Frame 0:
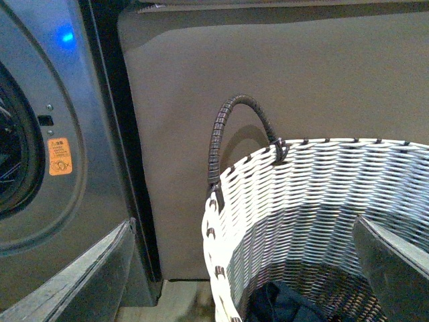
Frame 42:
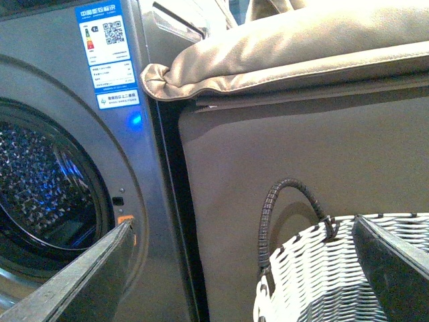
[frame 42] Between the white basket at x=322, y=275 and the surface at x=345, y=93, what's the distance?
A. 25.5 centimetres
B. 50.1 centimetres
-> A.
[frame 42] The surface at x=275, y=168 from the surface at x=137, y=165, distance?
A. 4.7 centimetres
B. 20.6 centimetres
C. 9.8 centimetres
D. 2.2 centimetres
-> B.
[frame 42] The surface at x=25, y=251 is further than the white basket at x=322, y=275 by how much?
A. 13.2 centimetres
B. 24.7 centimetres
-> B.
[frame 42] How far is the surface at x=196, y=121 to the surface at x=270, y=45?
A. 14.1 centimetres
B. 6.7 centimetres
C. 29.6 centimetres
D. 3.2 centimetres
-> A.
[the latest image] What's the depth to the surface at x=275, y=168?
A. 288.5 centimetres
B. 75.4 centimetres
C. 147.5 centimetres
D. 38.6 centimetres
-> D.
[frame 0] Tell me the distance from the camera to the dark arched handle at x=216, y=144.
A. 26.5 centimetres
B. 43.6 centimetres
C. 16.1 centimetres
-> A.
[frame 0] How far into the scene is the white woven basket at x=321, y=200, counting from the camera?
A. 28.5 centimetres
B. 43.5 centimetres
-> B.
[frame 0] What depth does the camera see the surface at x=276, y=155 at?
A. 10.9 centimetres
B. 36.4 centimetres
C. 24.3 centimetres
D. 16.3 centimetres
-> B.
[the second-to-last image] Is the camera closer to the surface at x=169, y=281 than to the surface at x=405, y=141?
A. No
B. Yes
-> A.
